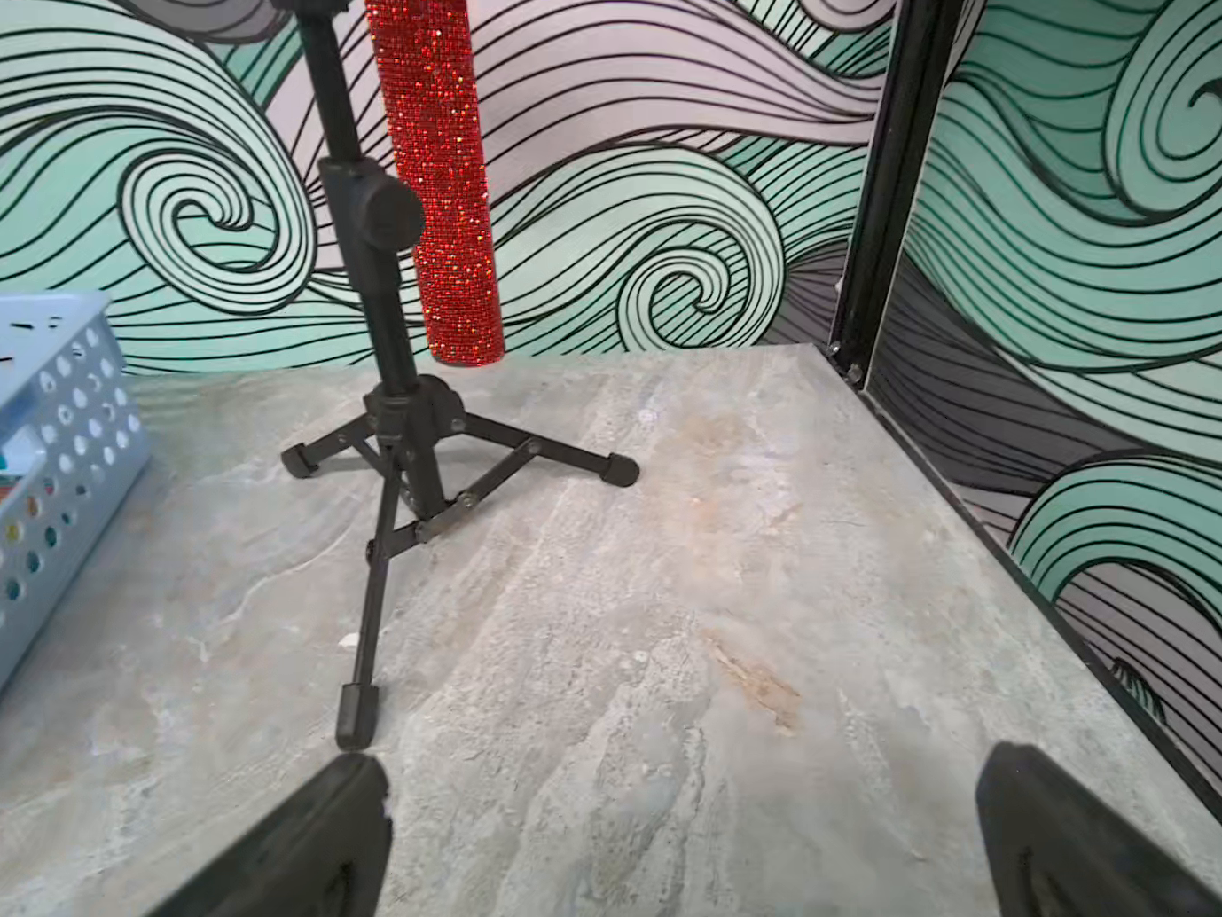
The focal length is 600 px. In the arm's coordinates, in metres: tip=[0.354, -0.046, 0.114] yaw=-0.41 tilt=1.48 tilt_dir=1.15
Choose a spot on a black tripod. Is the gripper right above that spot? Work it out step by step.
Black tripod: pixel (400, 436)
Going straight down, the gripper lands: below the image
Gap right in the image ≈ -0.128 m
Gap up in the image ≈ 0.205 m
Image right, in the arm's axes = (cos(yaw), sin(yaw)) = (cos(-0.41), sin(-0.41)) = (0.917, -0.399)
Image up, in the arm's axes = (-sin(yaw), cos(yaw)) = (0.399, 0.917)
Move = gap right · image right + gap up · image up = -0.128 · (0.917, -0.399) + 0.205 · (0.399, 0.917) = (-0.036, 0.239) m
Goal = tip + move = (0.354, -0.046) + (-0.036, 0.239) = (0.318, 0.193) m
Distance to move = √((-0.036)² + 0.239²) = 0.242 m
Lined up (within 0.02 m)? 0.242 ≥ 0.02, so no
